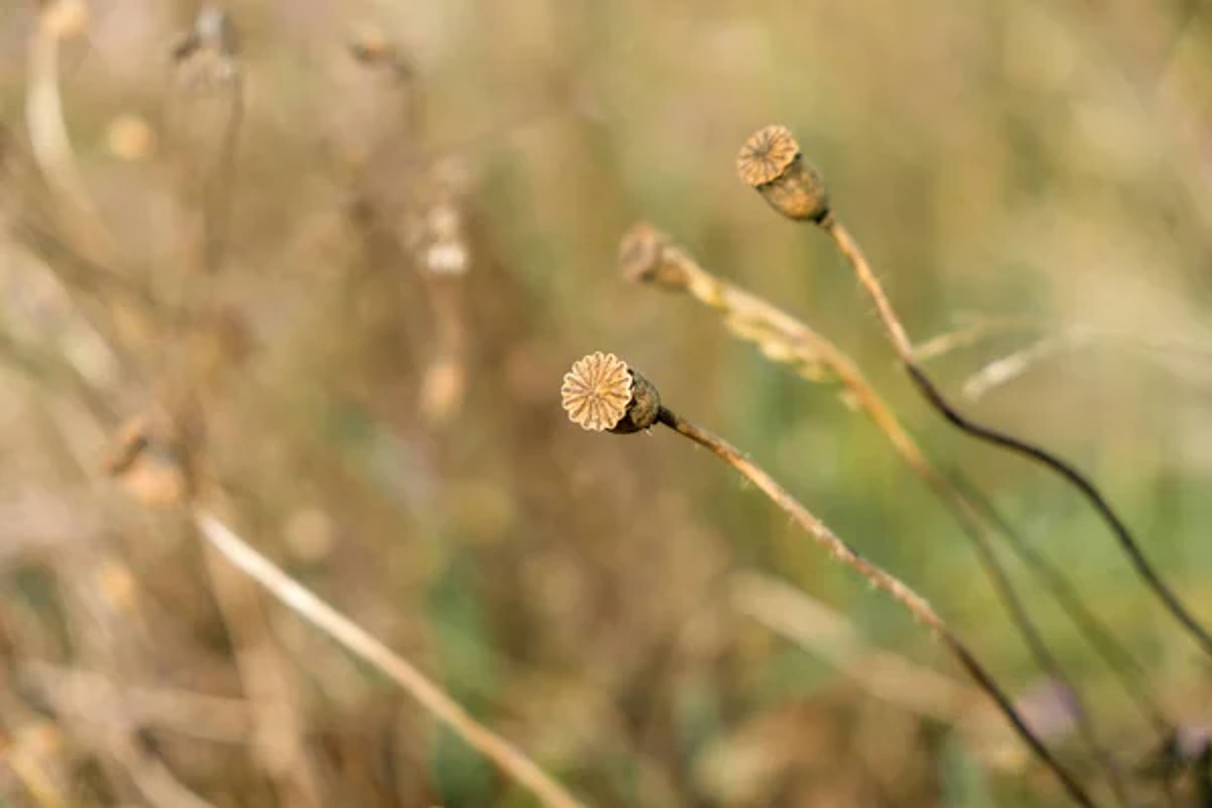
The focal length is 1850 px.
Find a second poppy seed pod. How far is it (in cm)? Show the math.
Location: (782, 174)
Edge pixels: (752, 136), (821, 221)
Apparent size = sqrt((821 - 752)^2 + (221 - 136)^2) = 109 px
Actual size ≈ 1.3 cm
Distance from the camera = focal length * actual size / apparent size = 1850 * 1.3 / 109 = 22.1 cm
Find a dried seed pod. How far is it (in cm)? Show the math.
Location: (609, 396)
Edge pixels: (564, 378), (659, 415)
Apparent size = sqrt((659 - 564)^2 + (415 - 378)^2) = 102 px
Actual size ≈ 1.1 cm
Distance from the camera = focal length * actual size / apparent size = 1850 * 1.1 / 102 = 20.0 cm
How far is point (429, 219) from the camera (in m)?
0.293
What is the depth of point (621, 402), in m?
0.199
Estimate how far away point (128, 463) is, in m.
0.265
